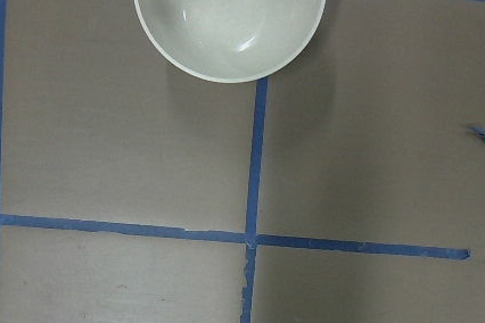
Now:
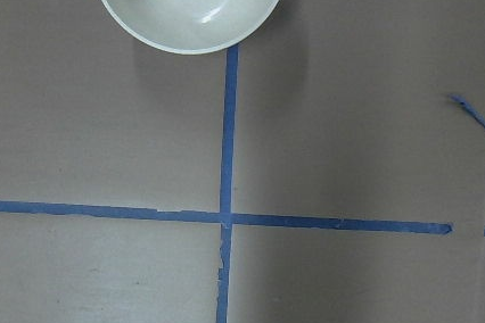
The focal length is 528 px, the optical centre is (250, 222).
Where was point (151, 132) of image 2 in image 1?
[182, 154]
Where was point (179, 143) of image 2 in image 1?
[208, 166]
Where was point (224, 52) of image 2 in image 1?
[255, 82]
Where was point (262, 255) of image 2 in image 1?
[285, 275]
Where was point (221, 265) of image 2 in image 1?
[245, 284]
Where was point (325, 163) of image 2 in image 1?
[348, 188]
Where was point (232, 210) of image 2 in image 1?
[258, 232]
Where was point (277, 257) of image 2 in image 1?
[299, 278]
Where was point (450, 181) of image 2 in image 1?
[468, 208]
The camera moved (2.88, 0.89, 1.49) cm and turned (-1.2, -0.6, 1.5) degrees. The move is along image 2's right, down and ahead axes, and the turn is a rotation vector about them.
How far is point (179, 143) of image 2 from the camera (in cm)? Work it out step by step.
In image 1: (208, 166)
Lens distortion: small
Without the rotation = (208, 166) rotated by (1.2, 0.6, -1.5) degrees = (212, 156)
Parallax in x = 212 − 179 = 33 px
Pixels from centre = 212 − 250 = -38 px
Depth = (focal length × move right − pixels from centre × move ahead) / parallax = (528 × 2.88 − (-38) × 1.49) / 33 = (1520.64 − (-56.62)) / 33 = 1577.26 / 33 = 47.8 cm
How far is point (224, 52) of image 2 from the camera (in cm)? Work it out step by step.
In image 1: (255, 82)
Lens distortion: small
Without the rotation = (255, 82) rotated by (1.2, 0.6, -1.5) degrees = (257, 70)
Parallax in x = 257 − 224 = 33 px
Pixels from centre = 257 − 250 = 7 px
Depth = (focal length × move right − pixels from centre × move ahead) / parallax = (528 × 2.88 − 7 × 1.49) / 33 = (1520.64 − 10.43) / 33 = 1510.21 / 33 = 45.8 cm
